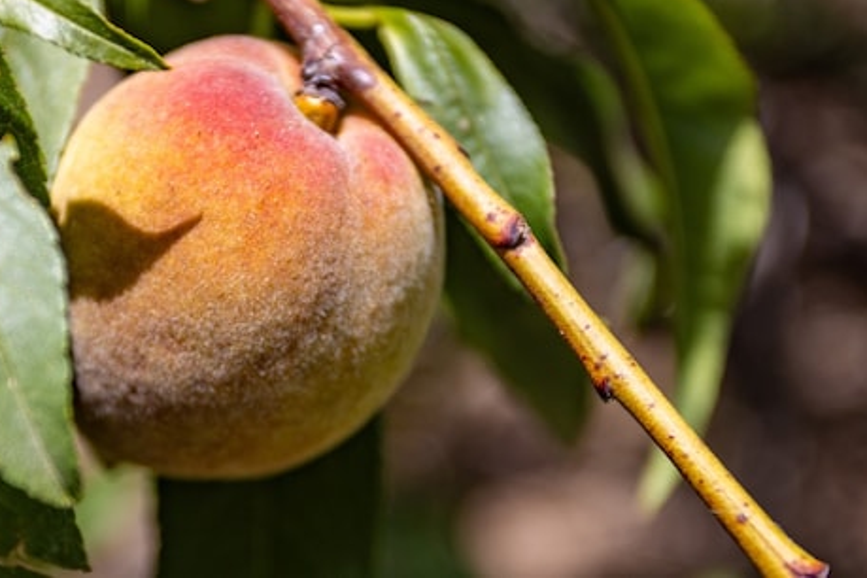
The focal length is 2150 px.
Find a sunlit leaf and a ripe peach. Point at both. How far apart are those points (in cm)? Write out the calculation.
Sunlit leaf: pixel (669, 121), depth: about 38.1 cm
Ripe peach: pixel (237, 267), depth: about 29.6 cm
Offset across the image: about 7.4 cm
Depth offset = 38.1 - 29.6 = 8.5 cm
Distance = sqrt(offset across the image^2 + depth offset^2) = sqrt(7.4^2 + 8.5^2) = 11.3 cm
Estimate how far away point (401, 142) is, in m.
0.311
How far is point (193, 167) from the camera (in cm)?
29.9
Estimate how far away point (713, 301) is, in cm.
37.9
